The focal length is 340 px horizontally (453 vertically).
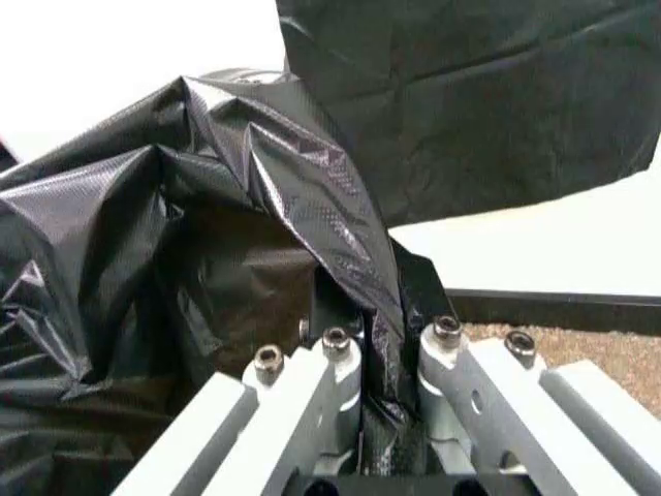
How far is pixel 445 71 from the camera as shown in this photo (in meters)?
0.270

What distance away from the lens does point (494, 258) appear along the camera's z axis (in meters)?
0.433

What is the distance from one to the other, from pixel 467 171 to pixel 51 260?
1.012ft

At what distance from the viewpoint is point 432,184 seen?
330mm

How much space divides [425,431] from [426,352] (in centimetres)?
2.0

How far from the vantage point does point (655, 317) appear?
1.383ft

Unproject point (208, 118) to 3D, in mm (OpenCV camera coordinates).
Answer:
(-40, -34, 114)

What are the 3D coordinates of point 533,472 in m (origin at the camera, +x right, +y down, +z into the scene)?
(0.037, 0.030, 0.059)

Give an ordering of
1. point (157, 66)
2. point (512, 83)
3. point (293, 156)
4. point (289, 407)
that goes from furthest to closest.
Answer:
point (157, 66) > point (512, 83) > point (293, 156) > point (289, 407)

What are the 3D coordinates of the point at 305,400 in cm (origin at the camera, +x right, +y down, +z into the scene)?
(-0.4, 2.4, 7.1)

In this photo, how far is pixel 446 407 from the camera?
8.9 centimetres

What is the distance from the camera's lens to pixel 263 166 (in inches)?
4.33

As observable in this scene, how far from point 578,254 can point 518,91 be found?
8.44 inches

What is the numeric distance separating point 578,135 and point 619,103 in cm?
3.1

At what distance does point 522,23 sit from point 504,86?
0.035 metres

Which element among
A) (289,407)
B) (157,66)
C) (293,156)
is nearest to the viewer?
(289,407)

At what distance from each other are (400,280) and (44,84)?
0.551m

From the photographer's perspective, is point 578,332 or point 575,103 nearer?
point 575,103

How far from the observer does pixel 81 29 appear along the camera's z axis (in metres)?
0.379

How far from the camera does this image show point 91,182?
0.406 ft

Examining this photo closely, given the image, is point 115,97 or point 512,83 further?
point 115,97

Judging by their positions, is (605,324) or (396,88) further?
(605,324)

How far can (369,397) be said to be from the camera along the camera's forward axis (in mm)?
98
